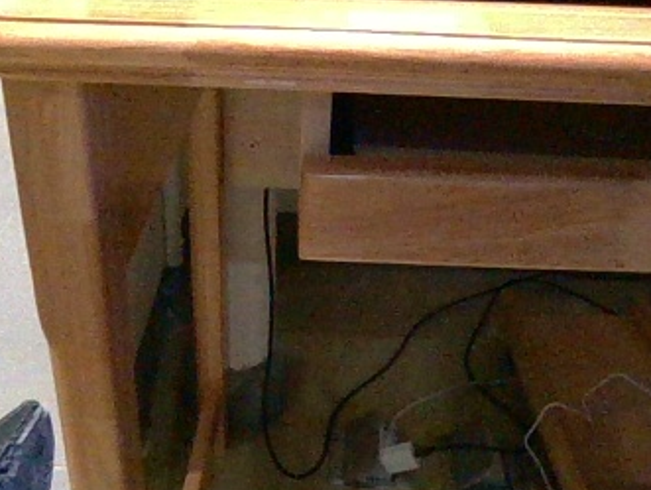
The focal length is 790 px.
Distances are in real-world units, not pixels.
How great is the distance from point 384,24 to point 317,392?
94.5 centimetres

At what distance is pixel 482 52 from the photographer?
311 millimetres

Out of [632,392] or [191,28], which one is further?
[632,392]

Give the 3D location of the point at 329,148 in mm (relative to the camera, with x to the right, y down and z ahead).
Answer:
(2, -43, 355)

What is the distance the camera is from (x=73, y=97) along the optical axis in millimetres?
332

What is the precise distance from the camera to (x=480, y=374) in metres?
1.278

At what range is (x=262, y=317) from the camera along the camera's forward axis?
1.017 metres

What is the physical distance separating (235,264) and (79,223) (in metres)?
0.605

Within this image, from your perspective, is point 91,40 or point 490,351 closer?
point 91,40

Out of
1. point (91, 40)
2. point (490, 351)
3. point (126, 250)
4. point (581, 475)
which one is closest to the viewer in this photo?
point (91, 40)

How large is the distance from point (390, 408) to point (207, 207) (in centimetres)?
49.0

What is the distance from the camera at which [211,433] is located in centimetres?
100.9

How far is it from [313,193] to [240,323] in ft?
2.262

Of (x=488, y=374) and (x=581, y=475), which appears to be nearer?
(x=581, y=475)

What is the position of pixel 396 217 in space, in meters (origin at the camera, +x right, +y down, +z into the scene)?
(0.031, -0.012, 0.353)

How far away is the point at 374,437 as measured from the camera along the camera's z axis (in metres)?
1.136

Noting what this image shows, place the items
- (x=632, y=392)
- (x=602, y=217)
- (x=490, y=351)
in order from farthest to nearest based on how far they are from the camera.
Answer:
(x=490, y=351), (x=632, y=392), (x=602, y=217)

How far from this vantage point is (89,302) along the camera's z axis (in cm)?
38.9

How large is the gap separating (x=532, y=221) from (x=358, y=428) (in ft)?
2.766

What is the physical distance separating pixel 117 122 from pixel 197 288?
56.6cm

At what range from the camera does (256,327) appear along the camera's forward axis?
102.4 centimetres

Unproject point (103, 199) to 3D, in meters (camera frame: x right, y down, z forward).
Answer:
(-0.106, -0.021, 0.370)

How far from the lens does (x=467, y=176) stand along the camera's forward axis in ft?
1.151
